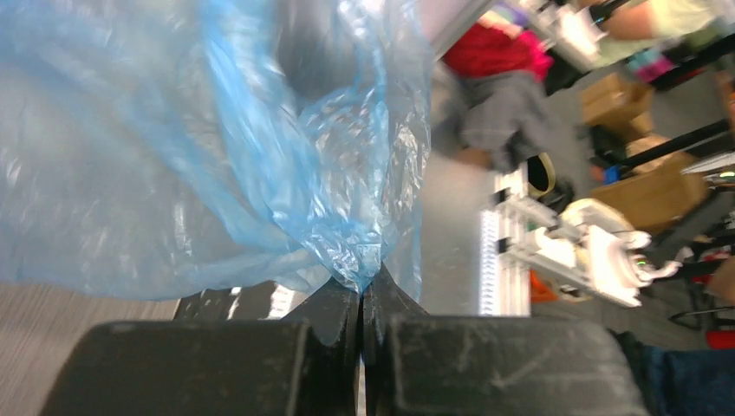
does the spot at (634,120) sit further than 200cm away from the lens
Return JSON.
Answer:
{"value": true}
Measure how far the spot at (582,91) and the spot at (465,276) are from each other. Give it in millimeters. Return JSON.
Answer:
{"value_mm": 3251}
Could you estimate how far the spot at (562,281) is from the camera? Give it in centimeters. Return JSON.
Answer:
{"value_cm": 81.8}
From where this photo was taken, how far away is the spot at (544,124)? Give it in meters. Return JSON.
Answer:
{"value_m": 0.832}
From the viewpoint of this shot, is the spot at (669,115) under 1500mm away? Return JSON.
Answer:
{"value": false}
